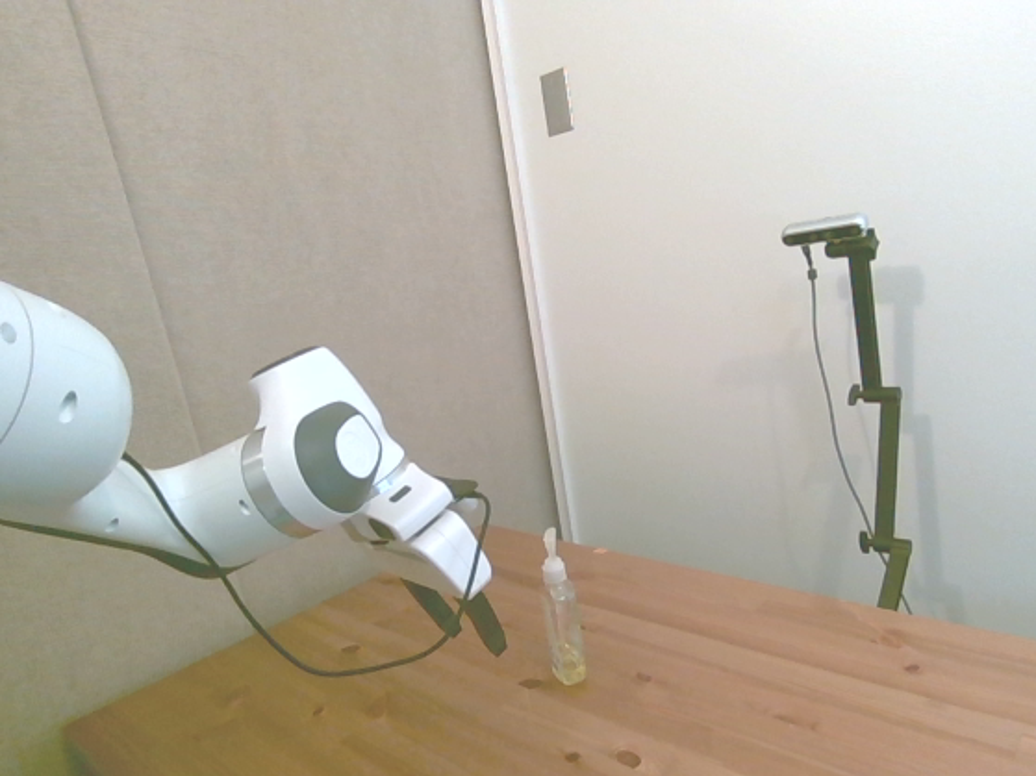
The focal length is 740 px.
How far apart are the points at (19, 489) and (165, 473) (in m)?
0.11
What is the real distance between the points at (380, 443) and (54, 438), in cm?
24.0
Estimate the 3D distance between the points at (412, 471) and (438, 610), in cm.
18.8
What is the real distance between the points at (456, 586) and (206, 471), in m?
0.23
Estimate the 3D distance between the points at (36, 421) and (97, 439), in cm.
10.9
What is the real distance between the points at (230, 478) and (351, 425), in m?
0.11
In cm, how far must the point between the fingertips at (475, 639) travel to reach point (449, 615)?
4.5
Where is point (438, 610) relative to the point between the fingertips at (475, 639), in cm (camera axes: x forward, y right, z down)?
1.4, -4.2, -2.8
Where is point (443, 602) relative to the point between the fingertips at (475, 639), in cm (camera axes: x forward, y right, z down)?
1.9, -3.7, -3.5
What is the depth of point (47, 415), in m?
0.53
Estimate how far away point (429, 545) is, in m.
0.65
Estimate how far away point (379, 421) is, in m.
0.67
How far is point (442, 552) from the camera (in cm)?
64.8
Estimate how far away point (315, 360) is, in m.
0.63
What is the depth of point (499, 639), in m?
0.75
